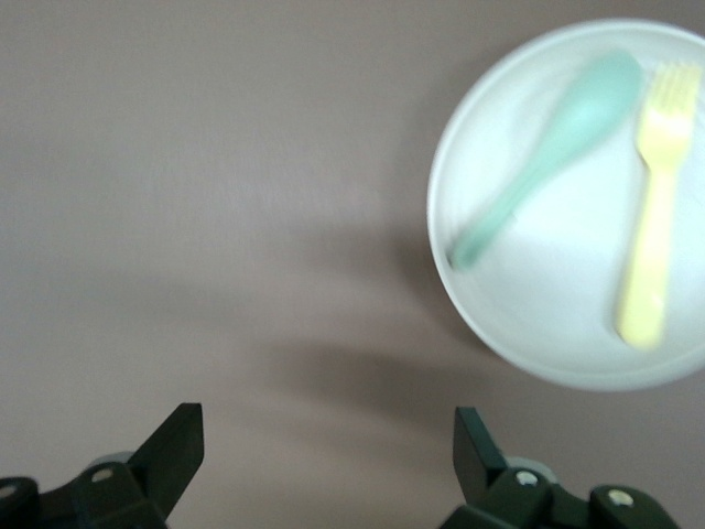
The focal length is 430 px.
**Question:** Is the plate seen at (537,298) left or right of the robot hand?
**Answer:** right

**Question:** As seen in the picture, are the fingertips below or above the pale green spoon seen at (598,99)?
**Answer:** below

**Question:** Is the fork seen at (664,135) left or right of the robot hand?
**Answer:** right

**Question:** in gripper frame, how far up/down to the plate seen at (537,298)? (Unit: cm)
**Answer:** up 3.5 centimeters

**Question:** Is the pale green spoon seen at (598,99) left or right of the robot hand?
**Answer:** right

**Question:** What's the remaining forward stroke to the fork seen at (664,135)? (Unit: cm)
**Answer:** 9.7 centimeters

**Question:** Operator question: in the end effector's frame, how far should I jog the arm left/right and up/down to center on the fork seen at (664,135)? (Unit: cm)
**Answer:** right 19.2 centimeters, then up 13.3 centimeters

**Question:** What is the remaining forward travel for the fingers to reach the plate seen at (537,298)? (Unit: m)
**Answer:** 0.106 meters

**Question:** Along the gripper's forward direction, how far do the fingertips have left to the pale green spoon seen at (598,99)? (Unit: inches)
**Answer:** 3.4 inches

